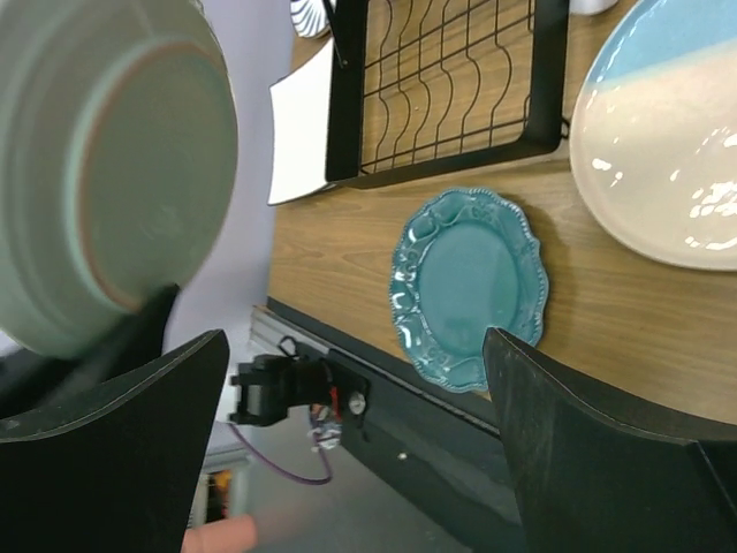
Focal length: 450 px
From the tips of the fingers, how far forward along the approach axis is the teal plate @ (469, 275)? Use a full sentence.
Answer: Ignoring sideways offset, the teal plate @ (469, 275) is ahead of the fingertips along the tool axis by 0.217 metres.
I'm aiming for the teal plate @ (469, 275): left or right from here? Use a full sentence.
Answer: With respect to the fingers, the teal plate @ (469, 275) is located on the right.
